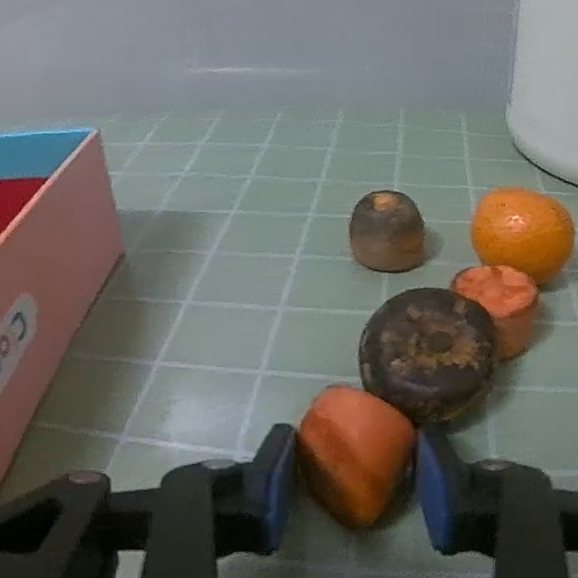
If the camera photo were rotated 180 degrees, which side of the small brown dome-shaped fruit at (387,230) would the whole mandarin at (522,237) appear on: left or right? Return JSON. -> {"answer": "left"}
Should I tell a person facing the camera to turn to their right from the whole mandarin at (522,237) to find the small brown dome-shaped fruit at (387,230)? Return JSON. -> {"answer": "yes"}
